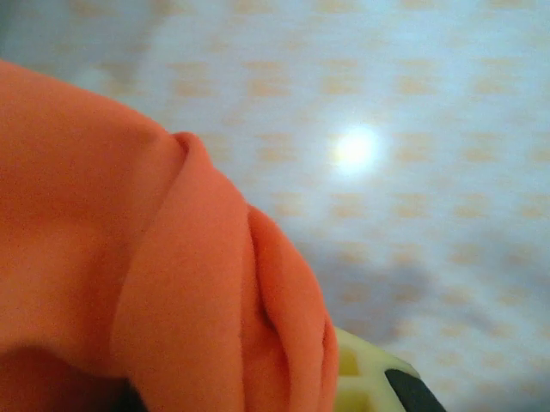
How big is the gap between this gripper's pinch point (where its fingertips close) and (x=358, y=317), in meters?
0.60

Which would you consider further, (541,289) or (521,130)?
(541,289)

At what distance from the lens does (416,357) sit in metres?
0.70

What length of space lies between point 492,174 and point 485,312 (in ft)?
0.96

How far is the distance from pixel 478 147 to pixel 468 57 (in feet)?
0.40

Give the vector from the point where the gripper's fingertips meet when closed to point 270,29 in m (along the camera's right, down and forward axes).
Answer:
(-0.002, -0.243, 0.300)

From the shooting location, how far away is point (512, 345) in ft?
2.20

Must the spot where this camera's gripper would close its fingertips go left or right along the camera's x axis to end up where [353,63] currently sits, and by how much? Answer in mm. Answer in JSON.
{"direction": "right", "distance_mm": 100}

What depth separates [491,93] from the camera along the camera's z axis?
1.398 ft

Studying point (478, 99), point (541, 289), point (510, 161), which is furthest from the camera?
point (541, 289)

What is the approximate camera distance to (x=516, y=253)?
554 mm

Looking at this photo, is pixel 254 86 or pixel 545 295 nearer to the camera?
pixel 254 86

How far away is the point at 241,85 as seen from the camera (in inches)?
16.83

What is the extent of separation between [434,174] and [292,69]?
252 millimetres

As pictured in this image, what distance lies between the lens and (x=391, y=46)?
1.315ft

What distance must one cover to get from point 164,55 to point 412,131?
335mm

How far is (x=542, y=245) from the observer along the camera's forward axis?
0.54 m

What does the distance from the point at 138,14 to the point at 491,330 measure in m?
0.79

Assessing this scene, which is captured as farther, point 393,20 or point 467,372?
point 467,372

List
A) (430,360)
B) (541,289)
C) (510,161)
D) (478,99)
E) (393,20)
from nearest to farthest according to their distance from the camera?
(393,20)
(478,99)
(510,161)
(541,289)
(430,360)

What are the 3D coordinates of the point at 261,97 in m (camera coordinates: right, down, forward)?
(-0.012, -0.141, 0.434)

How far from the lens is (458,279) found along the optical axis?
58.5 cm

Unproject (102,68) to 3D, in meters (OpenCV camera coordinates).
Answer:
(-0.211, -0.174, 0.421)

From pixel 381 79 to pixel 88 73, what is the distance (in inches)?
14.55

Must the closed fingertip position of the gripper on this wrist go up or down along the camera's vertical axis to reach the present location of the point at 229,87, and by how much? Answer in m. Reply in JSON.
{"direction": "up", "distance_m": 0.186}

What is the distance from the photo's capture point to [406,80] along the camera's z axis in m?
0.42

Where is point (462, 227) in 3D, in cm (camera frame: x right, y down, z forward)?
(30.3, 3.2, 53.0)
